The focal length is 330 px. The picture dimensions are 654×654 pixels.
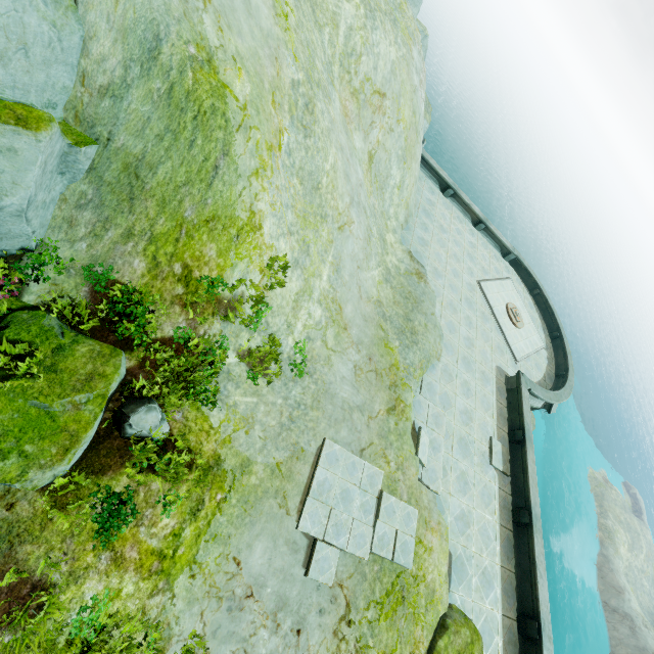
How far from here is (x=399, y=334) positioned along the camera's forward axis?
13.6 m

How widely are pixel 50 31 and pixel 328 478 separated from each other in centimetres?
1022

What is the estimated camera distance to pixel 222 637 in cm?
660

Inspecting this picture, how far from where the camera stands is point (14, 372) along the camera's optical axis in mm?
5184

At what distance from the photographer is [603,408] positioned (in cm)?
7681

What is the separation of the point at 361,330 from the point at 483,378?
9105mm

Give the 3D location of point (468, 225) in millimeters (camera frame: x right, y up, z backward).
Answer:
(10502, 7545, -24266)

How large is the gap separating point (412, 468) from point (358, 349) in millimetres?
4464

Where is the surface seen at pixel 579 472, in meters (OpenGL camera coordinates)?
(33.86, -19.50, -43.78)

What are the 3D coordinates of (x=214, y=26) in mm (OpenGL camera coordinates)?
(-1953, 5206, -5656)

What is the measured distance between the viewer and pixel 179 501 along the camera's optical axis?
633 cm

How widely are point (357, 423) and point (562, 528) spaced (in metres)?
45.0

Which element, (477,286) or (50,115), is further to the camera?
(477,286)

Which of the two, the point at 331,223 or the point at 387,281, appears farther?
the point at 387,281

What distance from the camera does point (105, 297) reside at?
22.6 ft

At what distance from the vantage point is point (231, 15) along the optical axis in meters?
6.12

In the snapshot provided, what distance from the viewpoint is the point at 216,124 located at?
19.6 ft

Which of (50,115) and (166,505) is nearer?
(50,115)

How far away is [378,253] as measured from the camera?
565 inches

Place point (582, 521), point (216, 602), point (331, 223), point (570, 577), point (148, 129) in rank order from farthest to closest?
point (582, 521)
point (570, 577)
point (331, 223)
point (216, 602)
point (148, 129)

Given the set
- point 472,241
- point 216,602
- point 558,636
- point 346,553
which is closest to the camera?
point 216,602

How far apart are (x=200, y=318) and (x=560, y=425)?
57193 mm

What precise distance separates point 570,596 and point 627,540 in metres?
13.4
